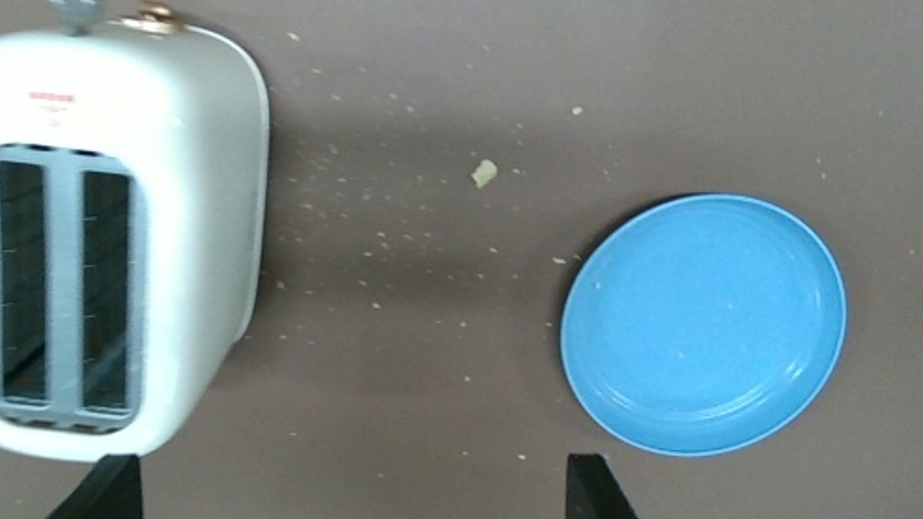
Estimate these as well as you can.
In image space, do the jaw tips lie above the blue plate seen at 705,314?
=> no
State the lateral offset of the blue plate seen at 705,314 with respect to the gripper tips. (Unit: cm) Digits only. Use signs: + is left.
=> -22.7
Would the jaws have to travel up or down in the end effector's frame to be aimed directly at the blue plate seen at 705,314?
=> down
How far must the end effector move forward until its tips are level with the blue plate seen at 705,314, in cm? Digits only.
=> 35.1
